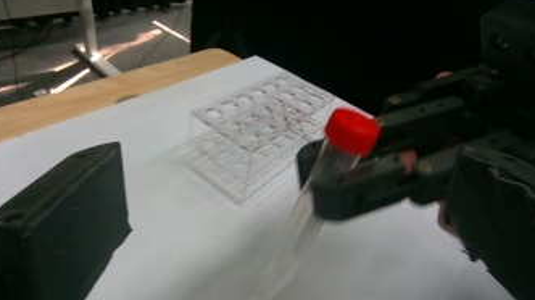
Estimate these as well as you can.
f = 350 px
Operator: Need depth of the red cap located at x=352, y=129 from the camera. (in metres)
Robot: 0.137 metres.
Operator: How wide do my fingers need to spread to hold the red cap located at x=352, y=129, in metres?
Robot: 0.021 metres.
